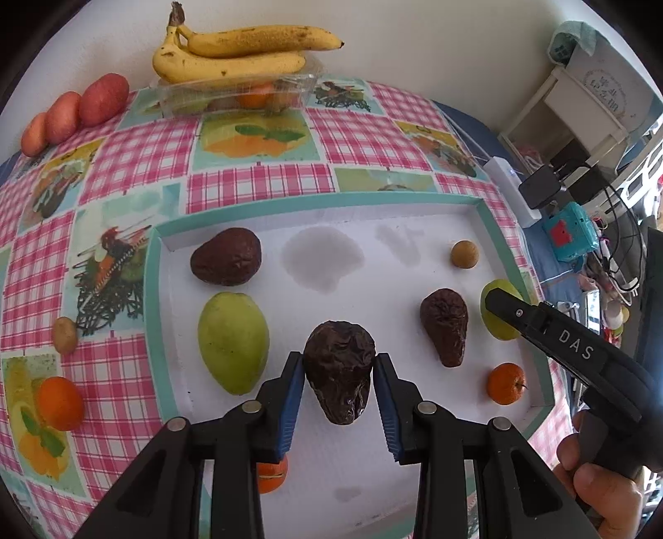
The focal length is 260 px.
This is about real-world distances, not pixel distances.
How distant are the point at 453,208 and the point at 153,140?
12.11 inches

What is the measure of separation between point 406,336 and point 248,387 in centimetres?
11.0

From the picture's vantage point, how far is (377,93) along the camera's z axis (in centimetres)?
30.3

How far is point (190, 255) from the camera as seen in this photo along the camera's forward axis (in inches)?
5.82

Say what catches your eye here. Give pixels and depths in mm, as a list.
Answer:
- wrinkled dark avocado (339, 375): 99 mm
- white tray (414, 216): 214 mm
- similar shrivelled avocado (444, 332): 156 mm

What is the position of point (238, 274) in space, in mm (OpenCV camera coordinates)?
(-54, -9, 135)

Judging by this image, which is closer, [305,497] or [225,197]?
[305,497]

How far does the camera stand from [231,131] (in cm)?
19.5

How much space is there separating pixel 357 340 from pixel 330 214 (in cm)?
10.6

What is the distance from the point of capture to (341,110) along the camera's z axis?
261 mm

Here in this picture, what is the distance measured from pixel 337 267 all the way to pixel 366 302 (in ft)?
0.104

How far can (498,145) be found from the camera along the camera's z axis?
38.7 centimetres

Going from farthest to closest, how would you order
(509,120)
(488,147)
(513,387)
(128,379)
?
1. (509,120)
2. (488,147)
3. (513,387)
4. (128,379)

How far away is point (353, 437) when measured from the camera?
0.453ft

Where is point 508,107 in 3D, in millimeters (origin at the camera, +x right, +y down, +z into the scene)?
(402, -430, 371)

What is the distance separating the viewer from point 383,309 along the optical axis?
0.570ft

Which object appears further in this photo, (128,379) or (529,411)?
(529,411)

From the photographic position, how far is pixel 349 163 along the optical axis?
0.210 m
